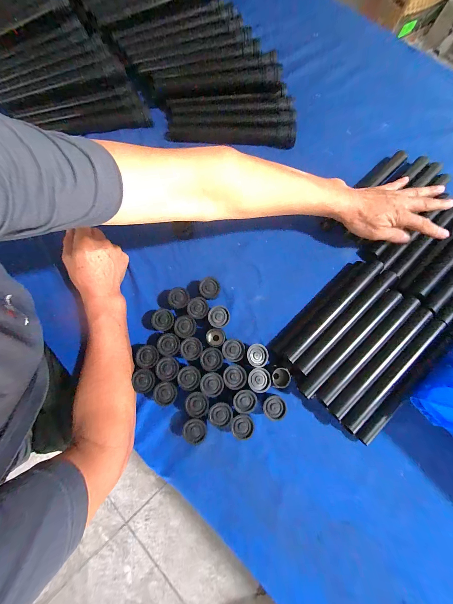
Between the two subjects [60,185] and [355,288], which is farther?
[355,288]

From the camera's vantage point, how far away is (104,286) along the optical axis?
13.88 inches

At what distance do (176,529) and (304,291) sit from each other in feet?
3.670

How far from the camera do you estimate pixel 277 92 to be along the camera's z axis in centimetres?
44.3

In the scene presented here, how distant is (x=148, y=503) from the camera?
0.920m

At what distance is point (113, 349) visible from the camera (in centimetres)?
33.0

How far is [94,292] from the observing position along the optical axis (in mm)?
341

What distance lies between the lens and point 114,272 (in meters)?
0.367

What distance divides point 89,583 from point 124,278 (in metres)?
1.291

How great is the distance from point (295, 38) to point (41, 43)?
0.537 meters

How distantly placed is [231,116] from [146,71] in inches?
7.48

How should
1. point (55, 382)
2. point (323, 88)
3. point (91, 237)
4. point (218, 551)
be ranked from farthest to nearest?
point (218, 551) → point (323, 88) → point (55, 382) → point (91, 237)

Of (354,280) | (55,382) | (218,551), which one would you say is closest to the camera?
(354,280)

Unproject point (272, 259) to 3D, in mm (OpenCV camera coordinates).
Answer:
(86, -79, 416)

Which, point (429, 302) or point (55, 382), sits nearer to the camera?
point (429, 302)

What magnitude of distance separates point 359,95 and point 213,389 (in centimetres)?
67.5

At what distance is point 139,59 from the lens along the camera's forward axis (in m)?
0.460

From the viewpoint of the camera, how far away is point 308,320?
36.5 centimetres

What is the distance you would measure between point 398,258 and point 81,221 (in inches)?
18.71

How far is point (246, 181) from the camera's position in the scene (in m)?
0.271

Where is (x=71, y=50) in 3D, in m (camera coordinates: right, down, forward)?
(-0.308, -0.501, 0.444)

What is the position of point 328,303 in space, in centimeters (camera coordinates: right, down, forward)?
(16.7, 0.3, 36.6)

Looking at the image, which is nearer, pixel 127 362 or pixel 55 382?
pixel 127 362
